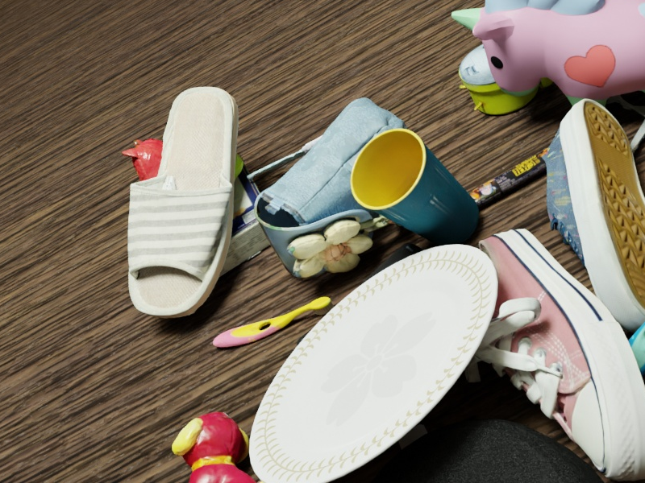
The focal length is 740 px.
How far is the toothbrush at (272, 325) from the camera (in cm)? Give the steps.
Opposite edges: (213, 344), (330, 303)
Actual size across the view ≈ 12.4 cm
Size in the image = √((330 − 213)² + (344 − 303)²) = 124 px
Depth = focal length × actual size ÷ size in the image = 740 × 12.4 ÷ 124 = 74.0 cm
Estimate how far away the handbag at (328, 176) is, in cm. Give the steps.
Opposite edges: (271, 245), (403, 122)
Actual size across the view ≈ 18.4 cm
Size in the image = √((403 − 271)² + (245 − 122)²) = 180 px
Depth = focal length × actual size ÷ size in the image = 740 × 18.4 ÷ 180 = 75.6 cm
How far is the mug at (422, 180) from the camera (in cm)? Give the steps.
Opposite edges: (356, 159), (478, 222)
Actual size across the view ≈ 12.8 cm
Size in the image = √((478 − 356)² + (222 − 159)²) = 137 px
Depth = focal length × actual size ÷ size in the image = 740 × 12.8 ÷ 137 = 69.1 cm
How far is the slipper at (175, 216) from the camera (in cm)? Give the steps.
Opposite edges: (188, 88), (177, 317)
Actual size across the view ≈ 25.3 cm
Size in the image = √((188 − 177)² + (317 − 88)²) = 229 px
Depth = focal length × actual size ÷ size in the image = 740 × 25.3 ÷ 229 = 81.8 cm
